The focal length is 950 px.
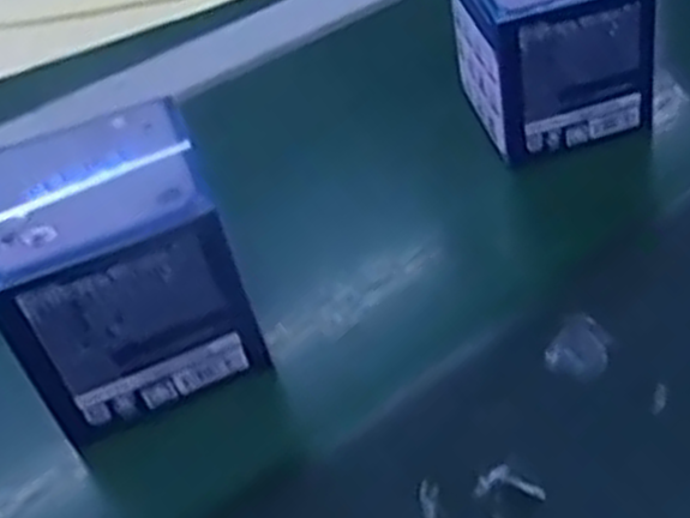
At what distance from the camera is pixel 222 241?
1.205ft

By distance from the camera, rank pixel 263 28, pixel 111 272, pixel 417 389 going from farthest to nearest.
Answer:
1. pixel 263 28
2. pixel 417 389
3. pixel 111 272

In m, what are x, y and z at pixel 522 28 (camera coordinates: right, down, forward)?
(0.080, -0.105, 0.419)

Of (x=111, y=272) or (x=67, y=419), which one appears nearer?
(x=111, y=272)

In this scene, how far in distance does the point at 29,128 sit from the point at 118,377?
217 millimetres

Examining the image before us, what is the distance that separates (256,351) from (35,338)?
8.5 cm

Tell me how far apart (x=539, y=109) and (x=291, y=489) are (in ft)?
0.679

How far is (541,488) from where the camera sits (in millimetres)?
356

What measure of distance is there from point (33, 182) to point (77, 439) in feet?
0.338

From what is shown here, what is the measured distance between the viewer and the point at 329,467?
1.262ft

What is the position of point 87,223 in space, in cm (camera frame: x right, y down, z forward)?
(-8.9, -1.4, 36.0)

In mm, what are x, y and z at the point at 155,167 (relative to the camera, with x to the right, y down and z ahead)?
(-69, -35, 369)

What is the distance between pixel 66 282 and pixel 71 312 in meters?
0.013

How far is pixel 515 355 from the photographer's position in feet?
1.305

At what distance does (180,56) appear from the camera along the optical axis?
22.79 inches

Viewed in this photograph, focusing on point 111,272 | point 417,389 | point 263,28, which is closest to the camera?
point 111,272

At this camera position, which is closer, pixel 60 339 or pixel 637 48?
pixel 60 339

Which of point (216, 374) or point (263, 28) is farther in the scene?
point (263, 28)

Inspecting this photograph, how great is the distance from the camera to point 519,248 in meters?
0.534

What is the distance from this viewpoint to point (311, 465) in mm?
391

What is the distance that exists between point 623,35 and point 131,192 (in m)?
0.233

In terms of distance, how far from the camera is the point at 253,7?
1.972ft

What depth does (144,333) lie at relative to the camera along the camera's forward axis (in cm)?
38.4
